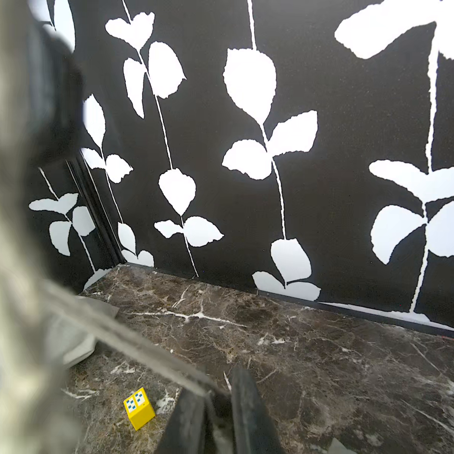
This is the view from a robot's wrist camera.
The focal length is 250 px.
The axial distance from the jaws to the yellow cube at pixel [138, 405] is 14.5cm.
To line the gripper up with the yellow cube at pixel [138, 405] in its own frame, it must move 25.7cm down.
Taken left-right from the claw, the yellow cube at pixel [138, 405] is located 10.7cm left.
